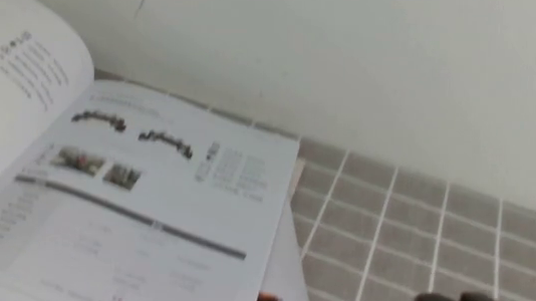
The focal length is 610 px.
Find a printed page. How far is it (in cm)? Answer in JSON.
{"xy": [128, 237], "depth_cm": 42.6}
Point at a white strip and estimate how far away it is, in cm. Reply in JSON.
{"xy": [362, 282], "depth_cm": 45.1}
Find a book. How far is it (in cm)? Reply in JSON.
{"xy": [101, 212], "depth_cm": 43.8}
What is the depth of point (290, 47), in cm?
54.5
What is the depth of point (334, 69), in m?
0.544
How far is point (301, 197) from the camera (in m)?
0.515
